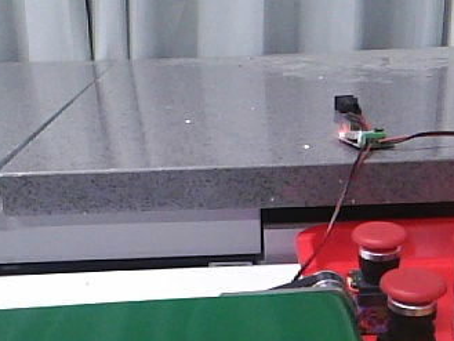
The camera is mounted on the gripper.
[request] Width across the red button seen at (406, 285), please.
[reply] About 1.4 inches
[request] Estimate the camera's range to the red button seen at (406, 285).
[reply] About 15.7 inches
